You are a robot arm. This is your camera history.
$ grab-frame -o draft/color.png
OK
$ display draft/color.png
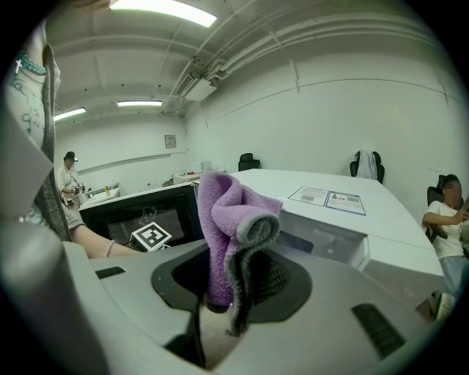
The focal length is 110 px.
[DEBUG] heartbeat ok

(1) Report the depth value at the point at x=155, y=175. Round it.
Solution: 3.8 m
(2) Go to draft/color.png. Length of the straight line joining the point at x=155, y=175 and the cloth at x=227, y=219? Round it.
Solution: 4.8 m
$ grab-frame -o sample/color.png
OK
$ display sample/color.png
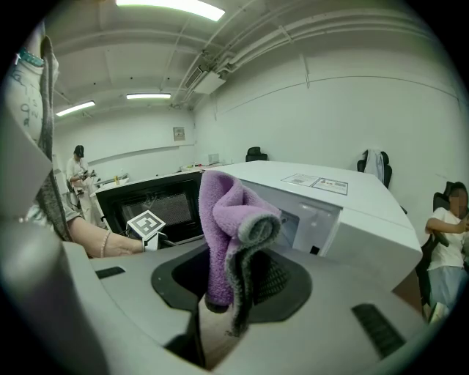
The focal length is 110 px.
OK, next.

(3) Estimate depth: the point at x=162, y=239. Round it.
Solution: 0.2 m
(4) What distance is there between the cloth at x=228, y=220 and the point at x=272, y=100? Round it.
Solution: 2.4 m
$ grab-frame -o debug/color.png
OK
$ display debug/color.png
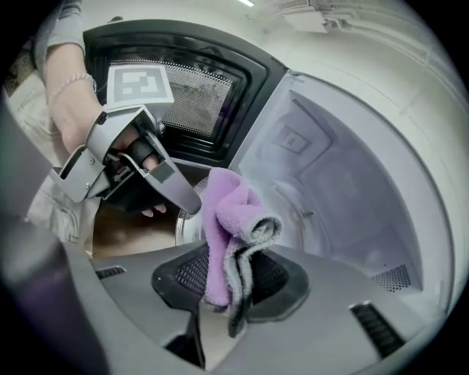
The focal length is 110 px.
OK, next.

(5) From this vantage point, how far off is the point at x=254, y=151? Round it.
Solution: 0.2 m
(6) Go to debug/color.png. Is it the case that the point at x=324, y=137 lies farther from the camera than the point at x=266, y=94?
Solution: yes
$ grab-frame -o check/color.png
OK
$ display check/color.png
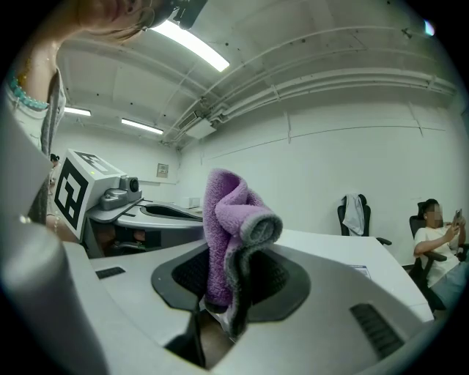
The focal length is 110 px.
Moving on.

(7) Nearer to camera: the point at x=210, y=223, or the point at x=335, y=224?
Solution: the point at x=210, y=223
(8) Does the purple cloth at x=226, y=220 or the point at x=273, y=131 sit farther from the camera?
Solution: the point at x=273, y=131
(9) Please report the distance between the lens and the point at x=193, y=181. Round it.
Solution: 3.6 m
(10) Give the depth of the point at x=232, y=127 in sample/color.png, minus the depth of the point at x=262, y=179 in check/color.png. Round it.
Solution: 0.6 m
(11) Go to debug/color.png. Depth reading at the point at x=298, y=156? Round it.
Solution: 0.3 m
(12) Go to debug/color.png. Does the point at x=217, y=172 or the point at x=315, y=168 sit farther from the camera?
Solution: the point at x=315, y=168
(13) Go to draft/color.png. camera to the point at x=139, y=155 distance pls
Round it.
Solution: 3.2 m
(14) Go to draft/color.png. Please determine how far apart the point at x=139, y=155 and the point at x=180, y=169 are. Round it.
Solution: 1.8 m
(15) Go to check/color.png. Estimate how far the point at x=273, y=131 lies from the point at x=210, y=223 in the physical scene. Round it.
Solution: 2.3 m
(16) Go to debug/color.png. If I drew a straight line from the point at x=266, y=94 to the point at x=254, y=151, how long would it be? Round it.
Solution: 0.1 m
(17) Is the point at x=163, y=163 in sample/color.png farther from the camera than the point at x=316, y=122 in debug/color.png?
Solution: yes
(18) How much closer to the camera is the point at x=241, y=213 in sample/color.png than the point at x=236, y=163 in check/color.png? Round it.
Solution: 2.4 m
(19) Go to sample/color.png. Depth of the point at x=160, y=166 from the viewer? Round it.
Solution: 3.9 m
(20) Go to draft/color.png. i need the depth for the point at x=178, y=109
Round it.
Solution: 3.5 m
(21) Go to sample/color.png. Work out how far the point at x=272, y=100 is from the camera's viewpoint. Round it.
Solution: 1.7 m
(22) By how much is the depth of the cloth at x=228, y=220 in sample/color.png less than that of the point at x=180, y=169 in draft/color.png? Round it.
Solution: 4.4 m
